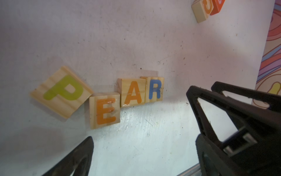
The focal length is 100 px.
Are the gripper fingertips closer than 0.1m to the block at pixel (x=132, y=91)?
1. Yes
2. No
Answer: 1.
